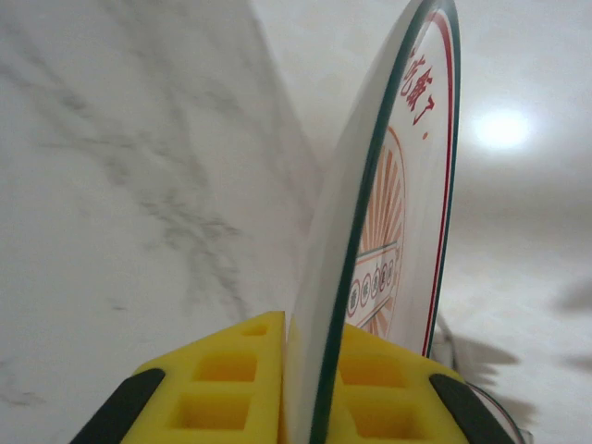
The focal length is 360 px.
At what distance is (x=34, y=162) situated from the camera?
0.518 ft

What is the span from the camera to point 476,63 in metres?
0.309

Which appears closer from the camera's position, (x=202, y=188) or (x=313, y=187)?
(x=202, y=188)

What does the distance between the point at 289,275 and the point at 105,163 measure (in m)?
0.210

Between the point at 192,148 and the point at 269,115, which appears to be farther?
the point at 269,115

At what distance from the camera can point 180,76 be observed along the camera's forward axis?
24.4cm

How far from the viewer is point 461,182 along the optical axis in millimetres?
391

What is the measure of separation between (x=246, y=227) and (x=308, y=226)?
0.117m

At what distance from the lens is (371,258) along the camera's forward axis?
5.59 inches

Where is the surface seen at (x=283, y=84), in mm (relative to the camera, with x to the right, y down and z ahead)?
(-12, -141, 376)

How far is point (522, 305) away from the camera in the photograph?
488 mm

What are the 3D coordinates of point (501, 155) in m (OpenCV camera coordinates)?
(0.206, -0.064, 0.357)

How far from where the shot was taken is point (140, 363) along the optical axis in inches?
7.76

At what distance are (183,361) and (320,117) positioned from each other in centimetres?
35.3

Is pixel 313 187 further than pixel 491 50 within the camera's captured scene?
Yes

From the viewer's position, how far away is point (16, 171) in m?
0.151

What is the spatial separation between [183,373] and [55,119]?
157 mm
